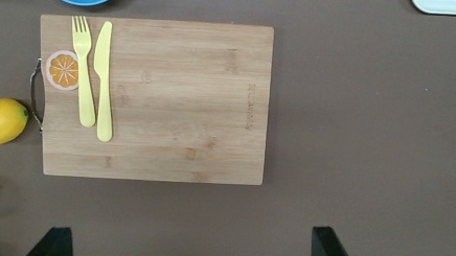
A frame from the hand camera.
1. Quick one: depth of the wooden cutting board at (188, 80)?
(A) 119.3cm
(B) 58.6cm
B
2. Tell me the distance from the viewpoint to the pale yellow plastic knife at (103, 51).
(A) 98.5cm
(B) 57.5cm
B
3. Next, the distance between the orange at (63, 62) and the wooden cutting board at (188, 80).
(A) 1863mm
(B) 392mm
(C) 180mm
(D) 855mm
C
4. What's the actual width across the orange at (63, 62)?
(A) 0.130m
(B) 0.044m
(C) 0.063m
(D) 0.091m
B
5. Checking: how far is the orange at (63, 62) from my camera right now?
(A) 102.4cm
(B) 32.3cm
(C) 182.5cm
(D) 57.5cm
D
